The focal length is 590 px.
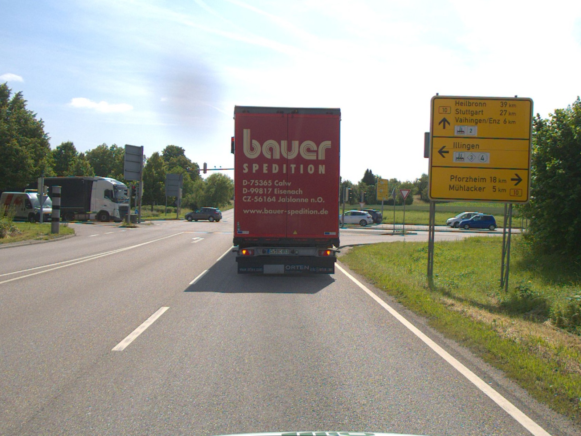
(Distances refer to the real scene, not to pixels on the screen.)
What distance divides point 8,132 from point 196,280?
114ft

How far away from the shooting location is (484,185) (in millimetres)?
14639

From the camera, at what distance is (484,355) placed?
6.52 metres

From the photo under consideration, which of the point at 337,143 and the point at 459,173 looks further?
the point at 459,173

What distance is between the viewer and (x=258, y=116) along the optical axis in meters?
13.9

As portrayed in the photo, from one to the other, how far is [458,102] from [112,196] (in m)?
43.0

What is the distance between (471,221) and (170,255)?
42.0 m

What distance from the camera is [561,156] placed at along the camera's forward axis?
16233 mm

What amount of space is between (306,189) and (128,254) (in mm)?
8756

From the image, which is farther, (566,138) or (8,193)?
(8,193)

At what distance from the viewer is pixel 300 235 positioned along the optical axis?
45.7 feet

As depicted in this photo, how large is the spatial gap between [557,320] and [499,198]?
431cm

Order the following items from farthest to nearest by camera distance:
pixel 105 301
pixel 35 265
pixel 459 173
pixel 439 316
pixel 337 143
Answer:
pixel 35 265 → pixel 459 173 → pixel 337 143 → pixel 105 301 → pixel 439 316

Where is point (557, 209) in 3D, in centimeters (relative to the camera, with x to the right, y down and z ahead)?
(723, -21, 1576)

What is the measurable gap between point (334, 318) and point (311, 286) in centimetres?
375

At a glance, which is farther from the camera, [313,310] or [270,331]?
[313,310]

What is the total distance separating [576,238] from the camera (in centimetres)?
1560

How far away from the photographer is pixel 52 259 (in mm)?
17970

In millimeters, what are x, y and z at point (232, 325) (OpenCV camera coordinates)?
(-793, 1411, 8113)

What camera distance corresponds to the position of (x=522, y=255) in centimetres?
2089

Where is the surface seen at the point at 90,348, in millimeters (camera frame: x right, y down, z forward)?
(-2257, 1409, 6662)

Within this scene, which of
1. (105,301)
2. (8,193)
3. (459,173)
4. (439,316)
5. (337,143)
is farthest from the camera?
(8,193)

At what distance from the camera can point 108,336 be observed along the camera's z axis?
7.26 meters
